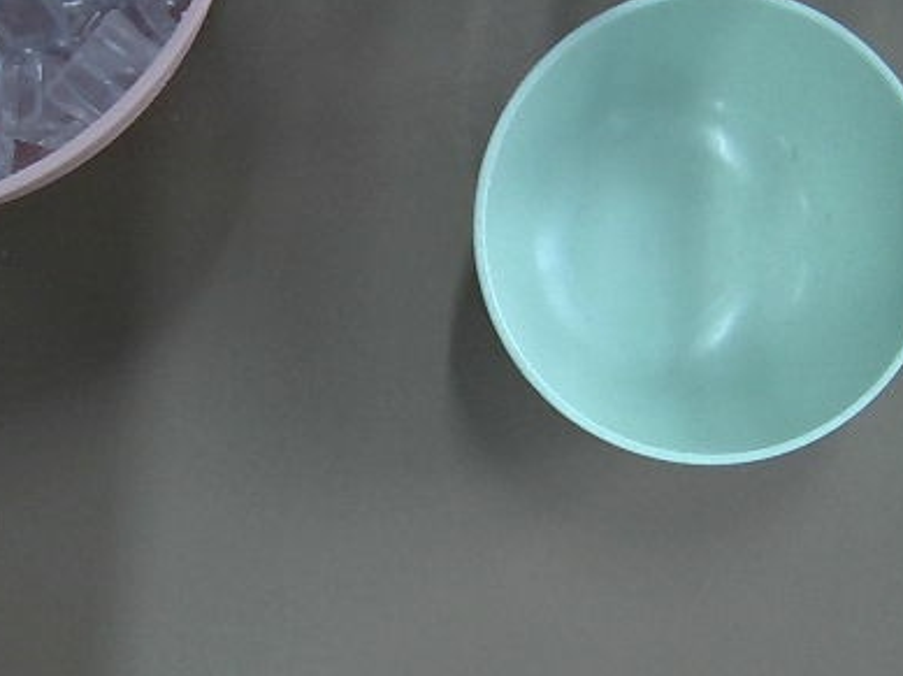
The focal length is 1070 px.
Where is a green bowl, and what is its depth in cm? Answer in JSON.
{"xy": [711, 226], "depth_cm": 35.4}
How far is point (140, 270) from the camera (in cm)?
35.3
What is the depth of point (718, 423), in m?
0.326
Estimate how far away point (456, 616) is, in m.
0.360
